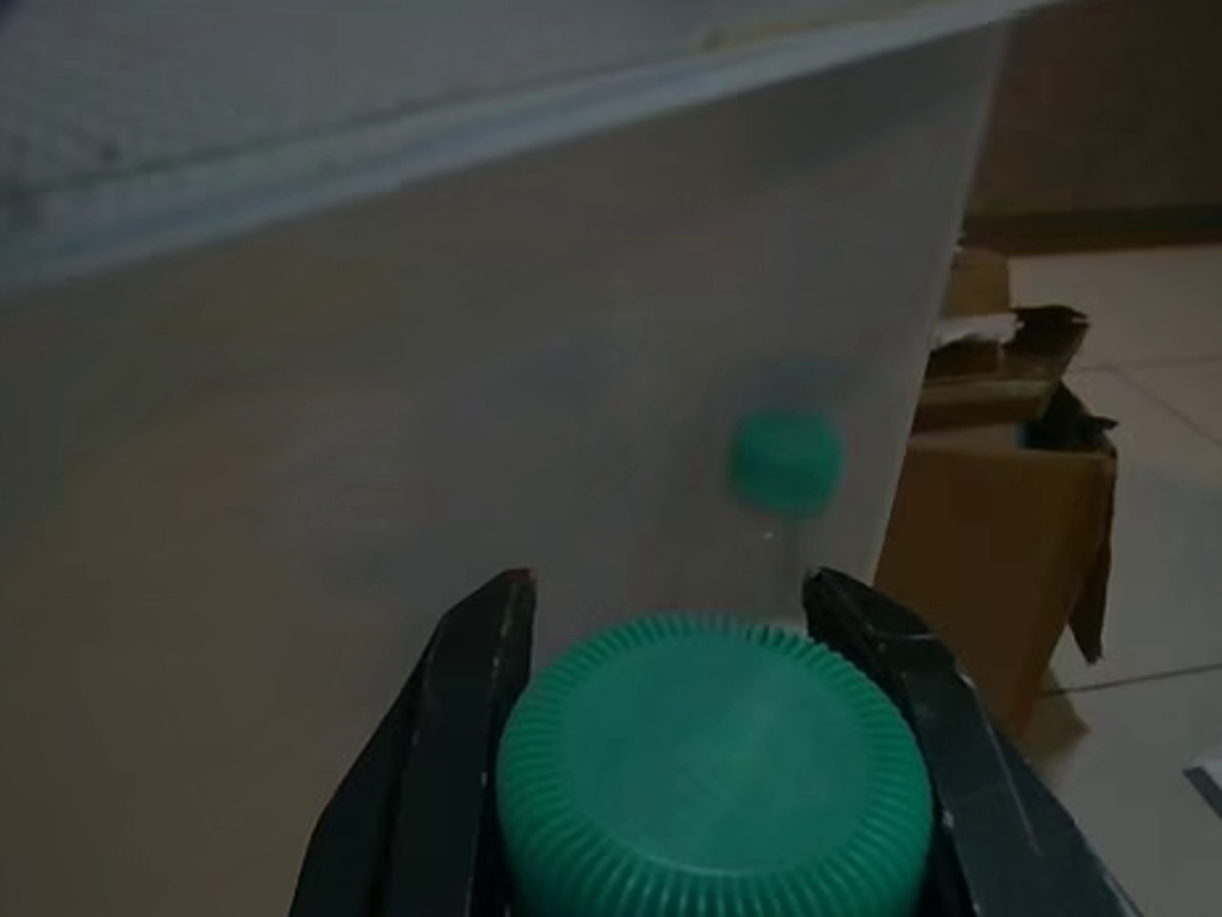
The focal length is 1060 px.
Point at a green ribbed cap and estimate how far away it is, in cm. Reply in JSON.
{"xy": [717, 794], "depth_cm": 6.9}
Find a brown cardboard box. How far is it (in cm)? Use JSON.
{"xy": [1028, 496], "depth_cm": 79.4}
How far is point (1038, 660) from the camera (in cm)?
83.3
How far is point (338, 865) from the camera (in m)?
0.069
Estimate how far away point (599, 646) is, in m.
0.081
